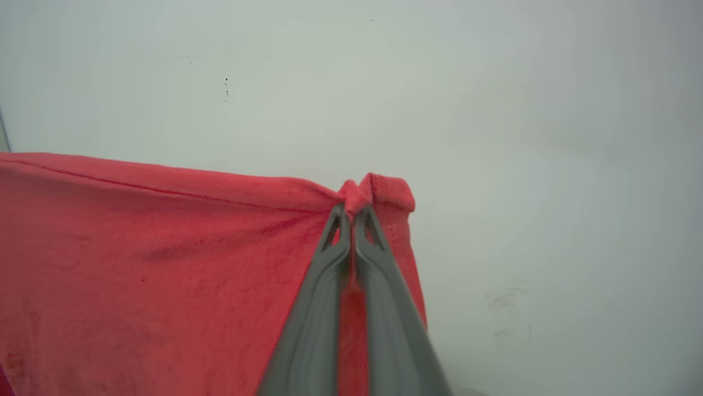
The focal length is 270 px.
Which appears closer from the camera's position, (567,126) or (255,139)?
(567,126)

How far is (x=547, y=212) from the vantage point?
0.522 meters

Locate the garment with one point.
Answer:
(165, 259)

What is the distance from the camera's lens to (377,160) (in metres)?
0.556

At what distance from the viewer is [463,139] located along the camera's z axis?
0.515 meters

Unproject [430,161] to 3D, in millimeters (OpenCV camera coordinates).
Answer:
(164, -68, 538)

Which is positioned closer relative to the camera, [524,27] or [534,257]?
[524,27]

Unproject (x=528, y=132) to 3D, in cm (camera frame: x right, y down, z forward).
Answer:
(33.3, -11.8, 49.0)

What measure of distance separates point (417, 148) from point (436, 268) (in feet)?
0.890

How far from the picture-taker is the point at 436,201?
0.556 m

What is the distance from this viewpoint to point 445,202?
1.817 ft

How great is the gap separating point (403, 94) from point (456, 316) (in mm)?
511

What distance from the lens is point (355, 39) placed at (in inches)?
20.46

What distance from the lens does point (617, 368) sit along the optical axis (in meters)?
0.586

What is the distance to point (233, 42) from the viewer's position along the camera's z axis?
55.9cm

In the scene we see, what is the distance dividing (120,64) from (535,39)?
2.895 ft

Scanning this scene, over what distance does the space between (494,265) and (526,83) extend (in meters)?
0.368
